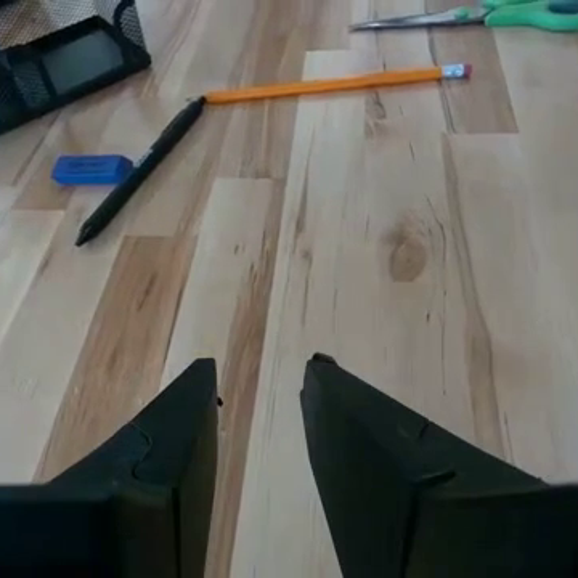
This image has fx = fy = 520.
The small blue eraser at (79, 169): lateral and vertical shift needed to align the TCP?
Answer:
Left 0.099m, then up 0.018m.
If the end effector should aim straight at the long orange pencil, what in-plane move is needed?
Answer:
Right 0.140m, then up 0.077m.
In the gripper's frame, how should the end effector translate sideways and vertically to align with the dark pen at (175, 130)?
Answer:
Left 0.040m, then up 0.040m.
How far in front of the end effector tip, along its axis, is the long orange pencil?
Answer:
Around 0.269m.
